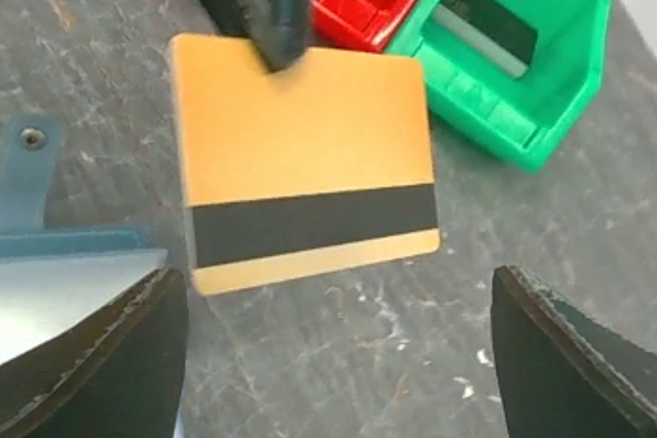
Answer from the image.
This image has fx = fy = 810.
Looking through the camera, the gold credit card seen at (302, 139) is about 0.187 m away.
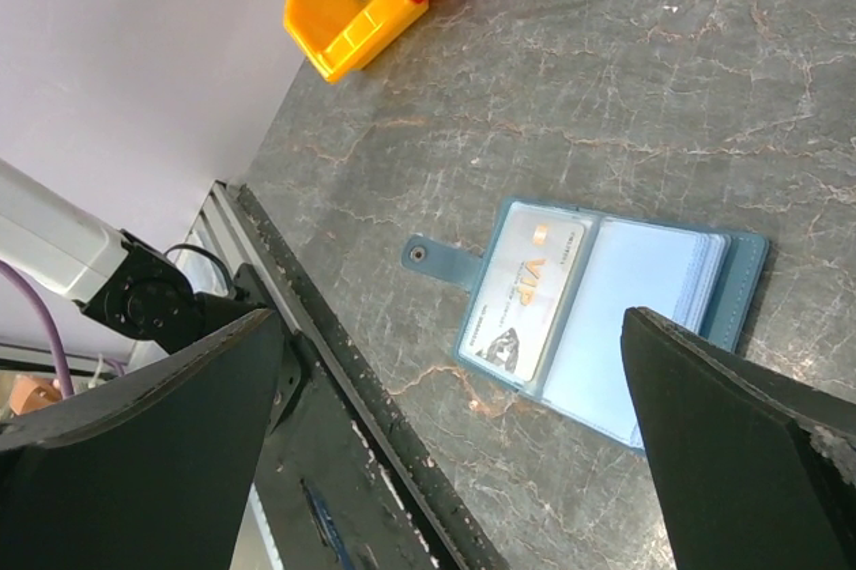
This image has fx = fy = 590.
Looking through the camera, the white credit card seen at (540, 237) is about 0.322 m away.
